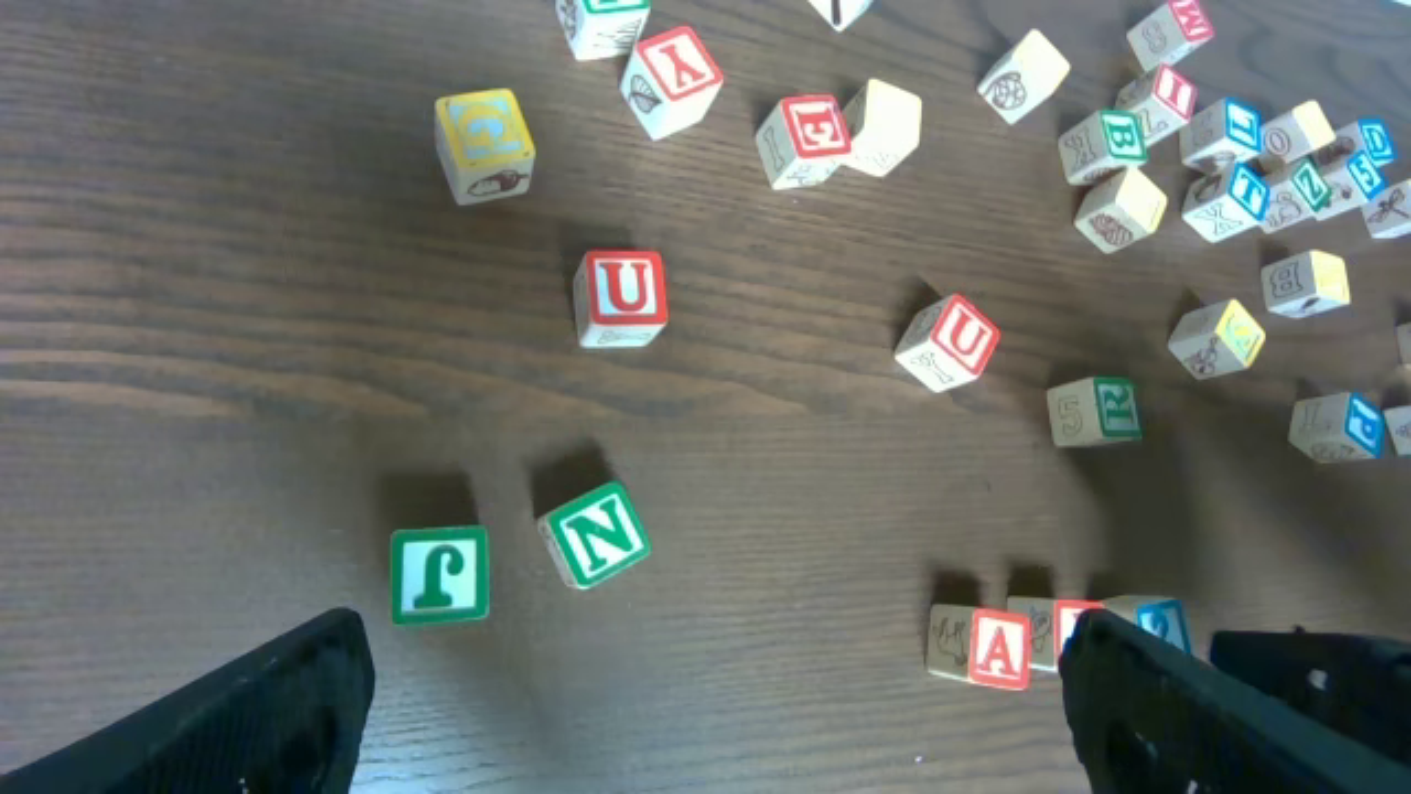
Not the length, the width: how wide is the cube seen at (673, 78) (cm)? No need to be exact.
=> 4cm
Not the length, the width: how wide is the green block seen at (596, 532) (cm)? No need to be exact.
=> 3cm
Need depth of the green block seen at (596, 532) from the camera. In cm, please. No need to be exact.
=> 25cm
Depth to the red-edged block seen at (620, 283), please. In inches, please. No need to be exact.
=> 11in
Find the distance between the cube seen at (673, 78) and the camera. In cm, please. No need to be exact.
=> 30cm
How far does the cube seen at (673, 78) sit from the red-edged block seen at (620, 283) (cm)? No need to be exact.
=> 10cm
